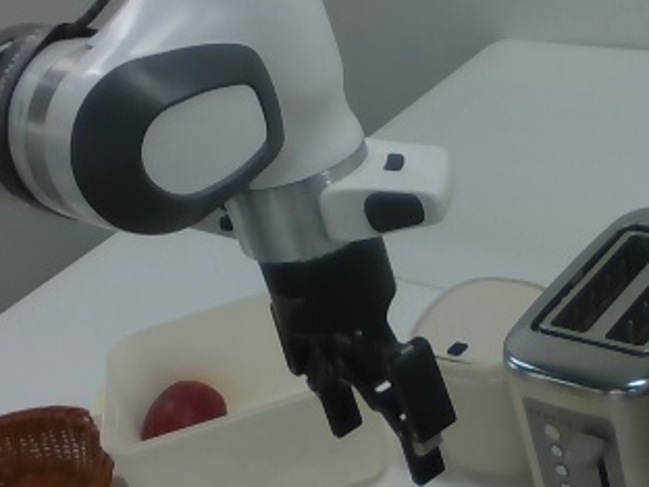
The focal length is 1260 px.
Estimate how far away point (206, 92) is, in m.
0.610
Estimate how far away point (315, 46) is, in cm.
66.7
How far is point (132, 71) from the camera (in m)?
0.601
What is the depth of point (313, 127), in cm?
68.0
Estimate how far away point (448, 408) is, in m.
0.747
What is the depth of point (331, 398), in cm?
84.0
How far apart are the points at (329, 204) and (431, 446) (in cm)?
17.2
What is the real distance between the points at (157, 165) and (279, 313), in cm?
16.8
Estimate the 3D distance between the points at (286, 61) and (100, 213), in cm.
12.4
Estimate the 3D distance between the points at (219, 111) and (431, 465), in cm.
27.0
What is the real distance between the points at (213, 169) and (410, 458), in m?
0.240
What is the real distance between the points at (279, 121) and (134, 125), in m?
0.090
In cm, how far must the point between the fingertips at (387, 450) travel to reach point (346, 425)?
4.4
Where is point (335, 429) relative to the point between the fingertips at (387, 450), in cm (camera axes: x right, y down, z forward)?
-3.6, -1.1, 2.4
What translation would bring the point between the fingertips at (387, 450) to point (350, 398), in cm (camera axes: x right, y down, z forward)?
-2.7, -3.1, 2.6
